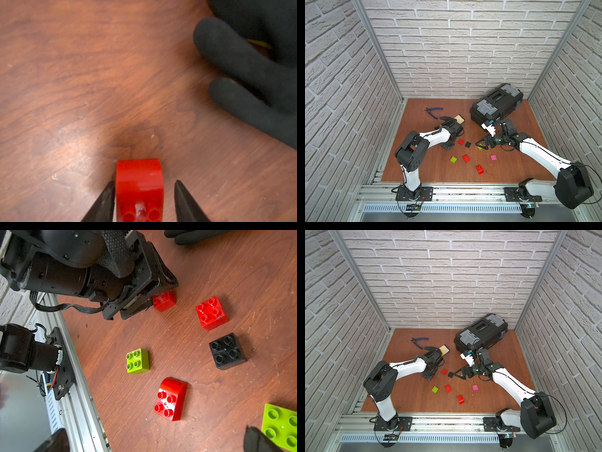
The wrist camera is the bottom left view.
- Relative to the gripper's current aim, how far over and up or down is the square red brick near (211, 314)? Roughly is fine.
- Move 0.07 metres right and 0.00 metres up.
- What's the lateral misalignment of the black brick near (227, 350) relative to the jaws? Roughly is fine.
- That's 0.08 metres right.
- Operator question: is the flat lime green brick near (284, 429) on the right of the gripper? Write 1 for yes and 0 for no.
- 1
